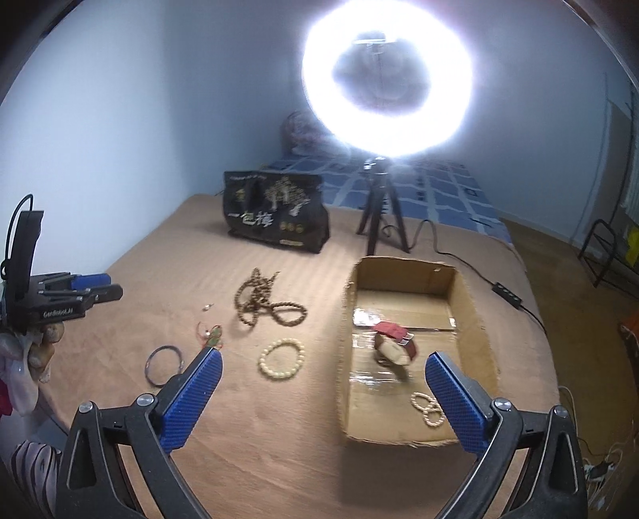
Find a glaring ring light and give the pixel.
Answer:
(385, 80)

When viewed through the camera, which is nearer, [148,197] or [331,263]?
[331,263]

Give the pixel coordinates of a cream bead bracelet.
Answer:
(282,358)

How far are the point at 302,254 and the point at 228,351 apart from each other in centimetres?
24.2

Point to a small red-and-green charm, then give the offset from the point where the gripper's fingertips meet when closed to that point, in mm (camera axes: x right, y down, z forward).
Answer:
(212, 335), offset (-164, 50, 205)

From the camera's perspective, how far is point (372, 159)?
1.269 ft

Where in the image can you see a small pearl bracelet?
(429, 407)

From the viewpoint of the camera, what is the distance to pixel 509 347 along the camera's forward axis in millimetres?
296

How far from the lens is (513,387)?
0.799ft

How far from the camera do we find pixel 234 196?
19.54 inches

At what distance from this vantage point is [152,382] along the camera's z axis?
0.877 feet

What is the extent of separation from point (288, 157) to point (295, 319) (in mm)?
1068

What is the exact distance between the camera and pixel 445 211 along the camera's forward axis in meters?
0.677

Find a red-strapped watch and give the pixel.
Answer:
(395, 345)

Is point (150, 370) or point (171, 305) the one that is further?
point (171, 305)

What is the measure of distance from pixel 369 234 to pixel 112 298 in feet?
1.343

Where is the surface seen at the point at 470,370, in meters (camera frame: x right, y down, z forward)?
(0.193, 0.120, 0.259)

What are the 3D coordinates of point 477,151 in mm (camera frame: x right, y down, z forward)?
(1031, -833, 1221)

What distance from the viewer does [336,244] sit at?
1.685ft

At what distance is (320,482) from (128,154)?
0.783m

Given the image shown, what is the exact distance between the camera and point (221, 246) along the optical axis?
512 millimetres

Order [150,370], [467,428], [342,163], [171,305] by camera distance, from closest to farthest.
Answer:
[467,428] → [150,370] → [171,305] → [342,163]

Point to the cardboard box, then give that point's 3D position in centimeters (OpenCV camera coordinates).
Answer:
[465, 319], at (20.4, 6.0, 30.1)
